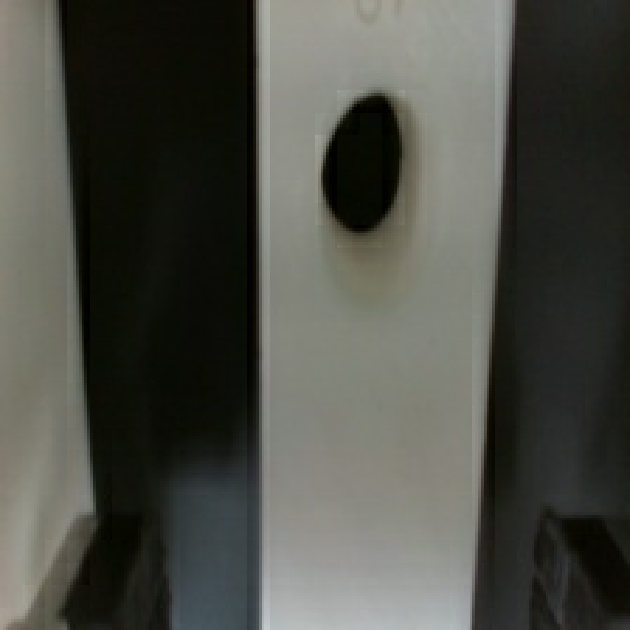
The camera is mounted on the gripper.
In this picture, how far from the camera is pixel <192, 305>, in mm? 89 mm.
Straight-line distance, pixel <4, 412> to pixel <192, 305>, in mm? 33 mm.
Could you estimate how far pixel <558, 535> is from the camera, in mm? 75 mm.
